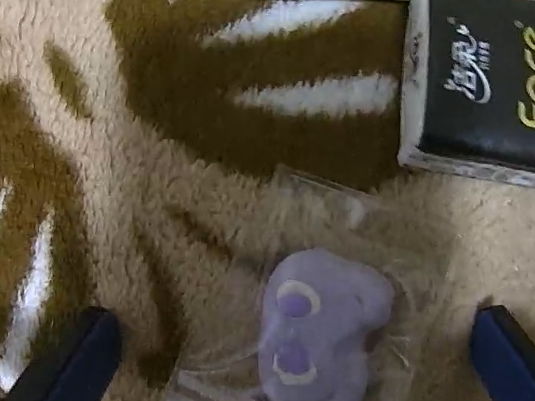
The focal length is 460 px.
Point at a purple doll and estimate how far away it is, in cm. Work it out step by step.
Position in the image: (321, 300)
Edge pixels: (262, 316), (365, 349)
Span in pixels = √((365 − 262)² + (349 − 316)²) = 108 px
Actual span ≈ 2.5 cm
Distance from the camera = focal length × actual span / span in pixels = 460 × 2.5 / 108 = 10.6 cm
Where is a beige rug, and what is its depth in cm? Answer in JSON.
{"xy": [33, 103], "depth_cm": 11.6}
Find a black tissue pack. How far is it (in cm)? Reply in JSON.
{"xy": [518, 89], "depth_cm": 9.3}
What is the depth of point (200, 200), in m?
0.12
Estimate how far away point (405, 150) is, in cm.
10.4
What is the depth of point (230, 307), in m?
0.11
